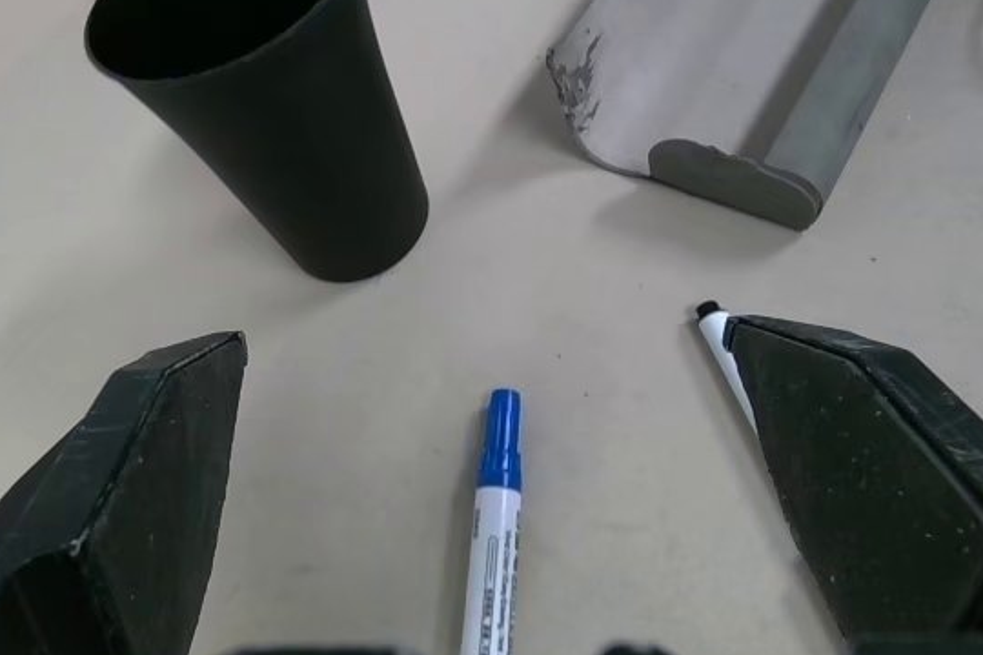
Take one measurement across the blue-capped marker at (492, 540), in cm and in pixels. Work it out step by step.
Real span ≈ 1.2 cm
Opposite edges: (472, 539), (517, 543)
Span in the image = √((517 − 472)² + (543 − 539)²) = 45 px
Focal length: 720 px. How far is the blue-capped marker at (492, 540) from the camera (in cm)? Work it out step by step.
Distance from the camera = focal length × real span ÷ span in the image = 720 × 1.2 ÷ 45 = 19.2 cm
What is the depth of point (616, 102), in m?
0.27
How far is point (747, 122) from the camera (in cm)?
25.2
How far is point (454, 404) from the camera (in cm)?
23.4
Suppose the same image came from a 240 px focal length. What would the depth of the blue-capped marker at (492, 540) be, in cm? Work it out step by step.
Distance from the camera = focal length × real span ÷ span in the image = 240 × 1.2 ÷ 45 = 6.4 cm
